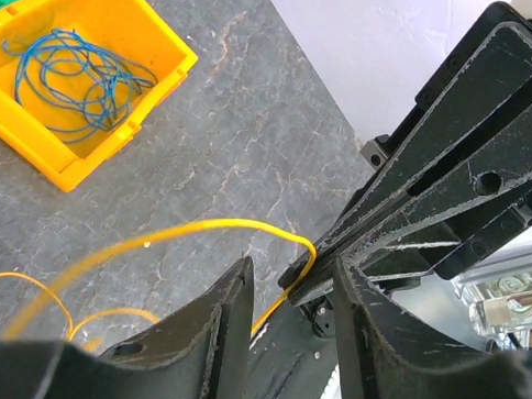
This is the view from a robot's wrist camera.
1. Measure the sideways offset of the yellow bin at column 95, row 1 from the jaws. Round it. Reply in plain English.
Close to 19 centimeters to the left.
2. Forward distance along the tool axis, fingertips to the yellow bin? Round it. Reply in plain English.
Around 34 centimeters forward.
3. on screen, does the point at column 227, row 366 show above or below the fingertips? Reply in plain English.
In the frame, the point at column 227, row 366 is below the fingertips.
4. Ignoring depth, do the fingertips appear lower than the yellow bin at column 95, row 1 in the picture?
Yes.
